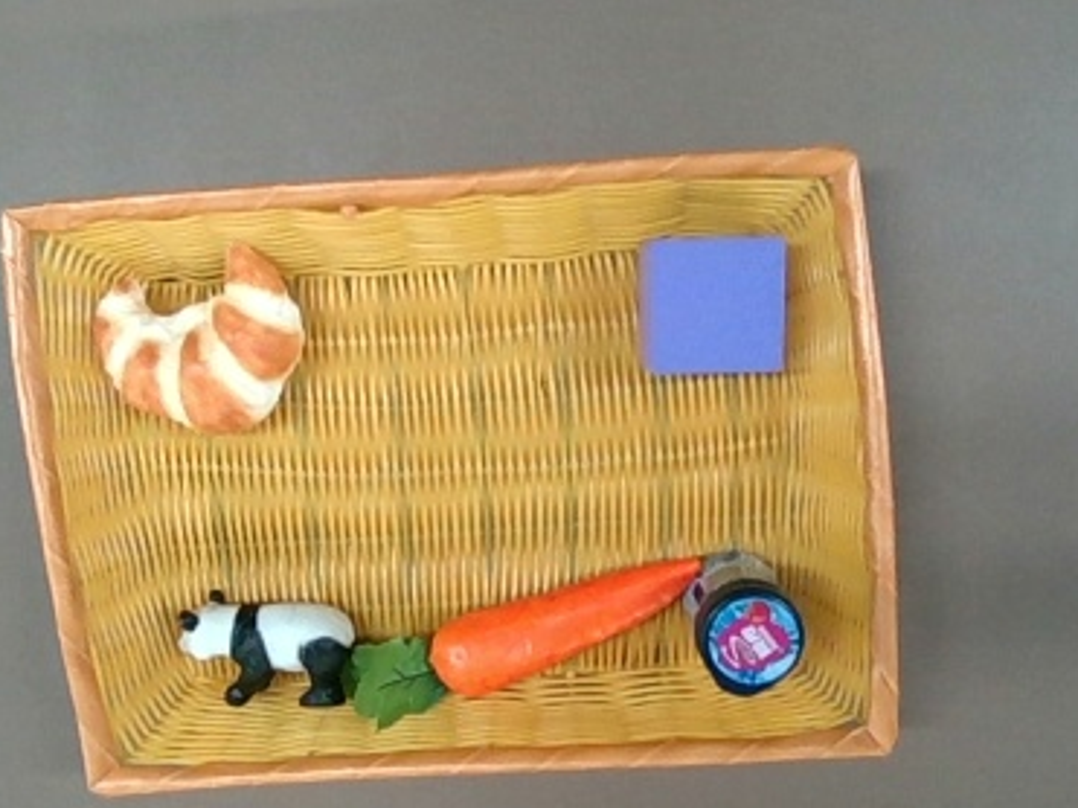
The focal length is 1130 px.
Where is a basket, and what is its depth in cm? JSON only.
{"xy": [469, 446], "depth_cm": 58.7}
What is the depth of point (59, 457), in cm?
54.4
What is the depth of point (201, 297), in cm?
58.2
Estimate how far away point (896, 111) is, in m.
0.56
